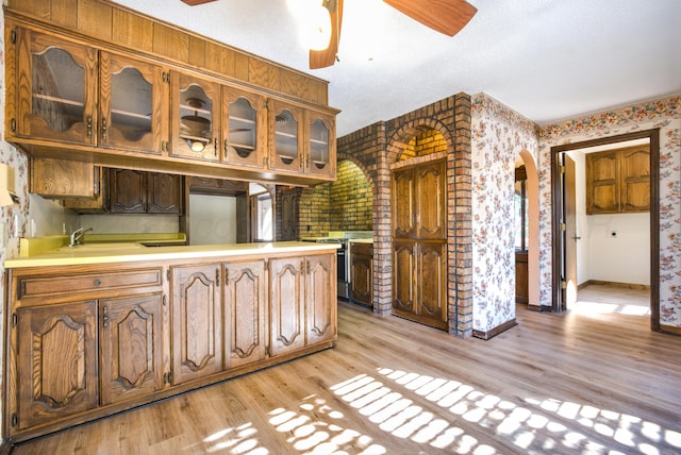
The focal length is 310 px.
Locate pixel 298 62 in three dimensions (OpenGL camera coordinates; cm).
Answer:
(-34, 133, -245)

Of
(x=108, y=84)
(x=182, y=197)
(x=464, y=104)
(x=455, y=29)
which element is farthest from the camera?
(x=182, y=197)

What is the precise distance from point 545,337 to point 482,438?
6.19ft

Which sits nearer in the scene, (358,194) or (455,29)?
(455,29)

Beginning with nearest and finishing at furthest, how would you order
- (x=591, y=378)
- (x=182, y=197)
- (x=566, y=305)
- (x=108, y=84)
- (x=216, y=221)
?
1. (x=108, y=84)
2. (x=591, y=378)
3. (x=566, y=305)
4. (x=182, y=197)
5. (x=216, y=221)

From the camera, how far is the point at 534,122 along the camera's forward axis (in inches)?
152

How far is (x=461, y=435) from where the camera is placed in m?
1.60

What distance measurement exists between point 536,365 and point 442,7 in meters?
2.53

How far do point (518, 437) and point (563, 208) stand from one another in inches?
129

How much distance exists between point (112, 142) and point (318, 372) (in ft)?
6.73

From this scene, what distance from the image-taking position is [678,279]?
3.05 meters

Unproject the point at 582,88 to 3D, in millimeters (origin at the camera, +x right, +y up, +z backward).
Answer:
(2284, 1310, -2885)

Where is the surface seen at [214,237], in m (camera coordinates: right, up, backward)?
(-2.68, -0.21, -6.50)

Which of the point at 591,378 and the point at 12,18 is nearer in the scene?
the point at 12,18

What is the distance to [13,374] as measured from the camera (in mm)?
1489

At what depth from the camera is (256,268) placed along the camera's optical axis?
2.26 m

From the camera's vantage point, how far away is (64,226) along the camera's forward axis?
3.05 meters

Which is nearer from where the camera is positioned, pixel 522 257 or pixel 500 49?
pixel 500 49

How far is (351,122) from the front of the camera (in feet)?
12.6

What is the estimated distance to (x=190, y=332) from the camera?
6.53 ft

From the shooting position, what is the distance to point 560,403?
187cm

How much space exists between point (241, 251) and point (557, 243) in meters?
3.78

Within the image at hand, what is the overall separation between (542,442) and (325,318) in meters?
1.64
